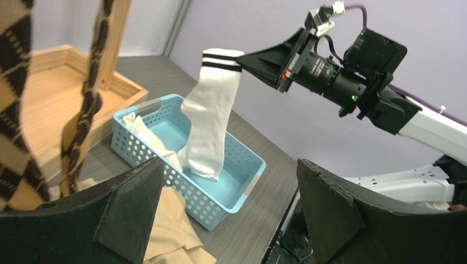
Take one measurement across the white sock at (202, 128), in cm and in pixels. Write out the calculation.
Real span ≈ 25.6 cm
Edges: (194, 173), (219, 48)
Apparent span = √((219 − 194)² + (173 − 48)²) = 127 px
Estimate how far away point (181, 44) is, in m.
0.943
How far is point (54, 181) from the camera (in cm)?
38.1
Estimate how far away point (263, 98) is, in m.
0.854
